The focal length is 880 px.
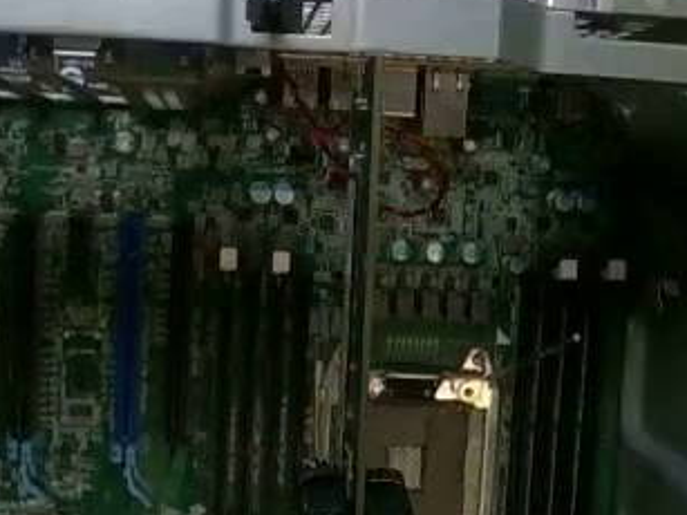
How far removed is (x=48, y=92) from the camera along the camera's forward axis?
311 millimetres

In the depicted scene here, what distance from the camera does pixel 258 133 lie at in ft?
1.166

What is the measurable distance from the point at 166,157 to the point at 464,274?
13.2cm

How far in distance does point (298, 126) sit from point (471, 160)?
0.239 feet

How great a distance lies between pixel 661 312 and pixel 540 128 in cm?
8.8

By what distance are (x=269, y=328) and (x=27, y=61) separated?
0.160m

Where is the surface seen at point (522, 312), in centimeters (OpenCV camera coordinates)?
(7.4, 2.3, 37.5)

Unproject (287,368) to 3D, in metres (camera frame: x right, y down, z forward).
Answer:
(-0.023, 0.045, 0.363)

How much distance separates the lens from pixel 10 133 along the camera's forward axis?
34.1cm

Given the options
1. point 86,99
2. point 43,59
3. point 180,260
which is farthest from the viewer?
point 180,260

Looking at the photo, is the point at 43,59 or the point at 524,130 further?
the point at 524,130

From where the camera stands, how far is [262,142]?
356mm

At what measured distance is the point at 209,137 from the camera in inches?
13.89

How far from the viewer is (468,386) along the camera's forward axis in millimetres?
372

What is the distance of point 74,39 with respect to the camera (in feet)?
0.669

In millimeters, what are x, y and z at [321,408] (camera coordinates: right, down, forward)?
(-10, 62, 366)

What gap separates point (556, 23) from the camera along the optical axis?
0.756 feet

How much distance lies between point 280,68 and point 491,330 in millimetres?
139

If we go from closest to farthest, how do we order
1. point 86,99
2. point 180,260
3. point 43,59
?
point 43,59 < point 86,99 < point 180,260

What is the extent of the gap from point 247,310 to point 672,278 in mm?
167

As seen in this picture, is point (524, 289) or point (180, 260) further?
point (524, 289)

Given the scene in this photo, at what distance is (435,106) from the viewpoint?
0.334 meters

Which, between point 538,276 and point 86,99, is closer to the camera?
point 86,99
